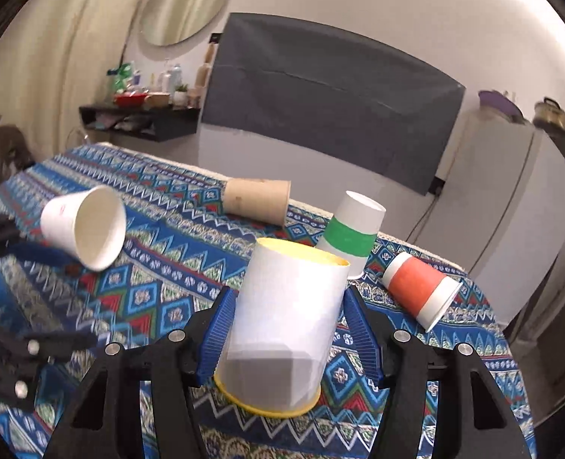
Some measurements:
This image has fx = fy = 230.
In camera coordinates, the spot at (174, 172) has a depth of 41 centimeters.
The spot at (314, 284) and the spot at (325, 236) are 18 centimeters apart.
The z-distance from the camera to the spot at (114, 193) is 18 centimeters.
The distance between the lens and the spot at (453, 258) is 72 centimeters.
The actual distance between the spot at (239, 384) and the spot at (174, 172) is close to 42 centimeters.
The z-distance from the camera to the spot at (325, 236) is 28 centimeters.
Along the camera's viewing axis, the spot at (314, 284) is 10 centimeters out.
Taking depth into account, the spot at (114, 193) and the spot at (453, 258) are 101 centimeters apart.
